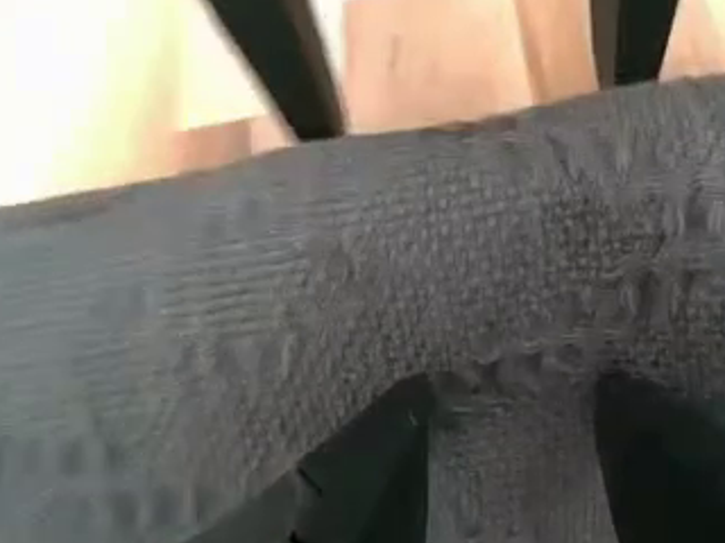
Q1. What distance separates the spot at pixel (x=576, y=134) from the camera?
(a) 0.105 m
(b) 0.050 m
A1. a

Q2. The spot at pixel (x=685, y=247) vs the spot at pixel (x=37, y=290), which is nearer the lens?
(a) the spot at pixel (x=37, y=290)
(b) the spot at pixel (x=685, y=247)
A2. b

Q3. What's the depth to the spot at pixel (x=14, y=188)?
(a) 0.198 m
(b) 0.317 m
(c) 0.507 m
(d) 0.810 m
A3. a

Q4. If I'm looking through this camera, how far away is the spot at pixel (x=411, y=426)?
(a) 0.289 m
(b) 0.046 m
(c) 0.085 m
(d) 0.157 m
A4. c

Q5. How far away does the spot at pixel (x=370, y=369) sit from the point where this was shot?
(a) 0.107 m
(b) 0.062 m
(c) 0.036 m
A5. a

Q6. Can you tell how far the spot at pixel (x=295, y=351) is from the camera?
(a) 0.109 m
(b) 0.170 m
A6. a

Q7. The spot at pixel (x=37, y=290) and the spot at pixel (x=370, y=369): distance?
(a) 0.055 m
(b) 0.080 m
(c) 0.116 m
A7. a

